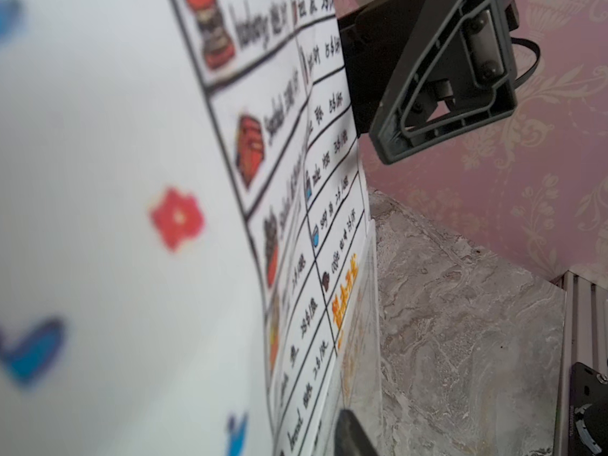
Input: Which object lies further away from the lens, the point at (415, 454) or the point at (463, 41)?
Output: The point at (415, 454)
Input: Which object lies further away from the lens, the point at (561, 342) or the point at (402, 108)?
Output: The point at (561, 342)
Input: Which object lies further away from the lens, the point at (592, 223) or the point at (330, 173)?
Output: The point at (592, 223)
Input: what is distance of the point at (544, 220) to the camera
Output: Roughly 715mm
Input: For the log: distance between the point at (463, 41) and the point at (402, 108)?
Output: Roughly 46mm
